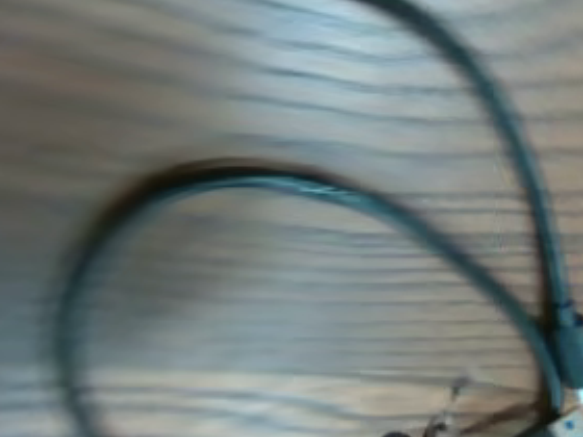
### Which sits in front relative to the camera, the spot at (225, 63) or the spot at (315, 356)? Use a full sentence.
Between the spot at (225, 63) and the spot at (315, 356), the one closer to the camera is the spot at (225, 63).

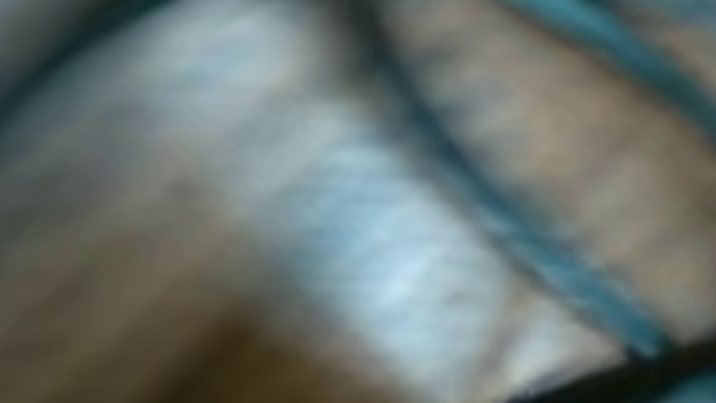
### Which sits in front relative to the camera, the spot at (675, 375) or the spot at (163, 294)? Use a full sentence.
Between the spot at (675, 375) and the spot at (163, 294), the one closer to the camera is the spot at (163, 294).

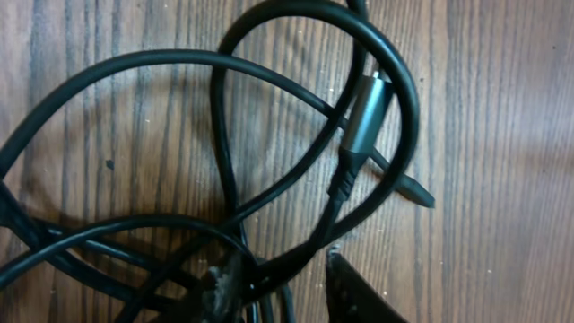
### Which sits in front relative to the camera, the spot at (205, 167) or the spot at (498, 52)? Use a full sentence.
Between the spot at (205, 167) and the spot at (498, 52), the one closer to the camera is the spot at (205, 167).

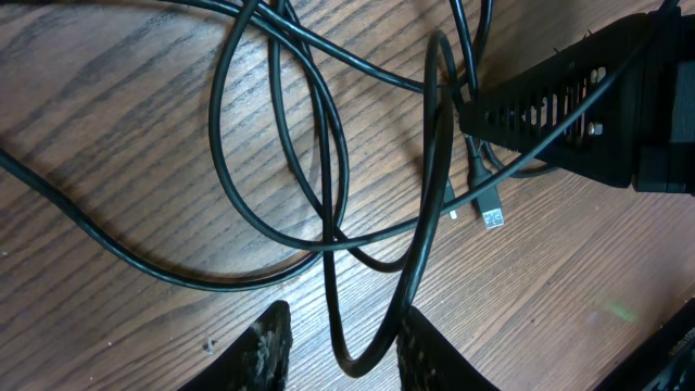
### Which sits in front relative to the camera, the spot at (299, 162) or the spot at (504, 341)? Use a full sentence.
Between the spot at (299, 162) and the spot at (504, 341), the one closer to the camera is the spot at (299, 162).

